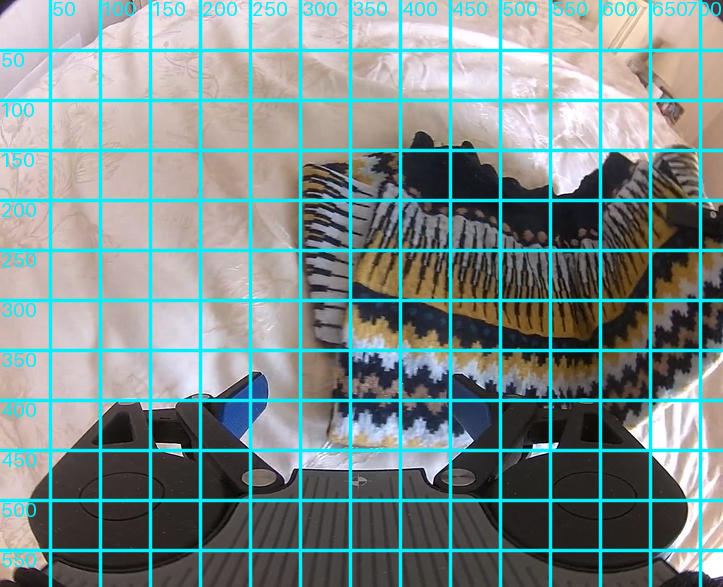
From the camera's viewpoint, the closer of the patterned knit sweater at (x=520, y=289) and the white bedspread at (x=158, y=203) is the white bedspread.
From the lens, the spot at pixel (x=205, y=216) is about 220 mm away.
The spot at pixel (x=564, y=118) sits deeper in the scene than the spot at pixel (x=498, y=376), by 195 mm.
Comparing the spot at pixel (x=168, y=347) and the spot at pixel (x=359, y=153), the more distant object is the spot at pixel (x=359, y=153).
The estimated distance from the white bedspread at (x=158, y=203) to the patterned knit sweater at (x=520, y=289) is 290 mm.
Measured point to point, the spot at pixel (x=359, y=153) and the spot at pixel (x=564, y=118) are 402 mm apart.
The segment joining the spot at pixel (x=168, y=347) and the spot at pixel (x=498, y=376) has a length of 223 mm.
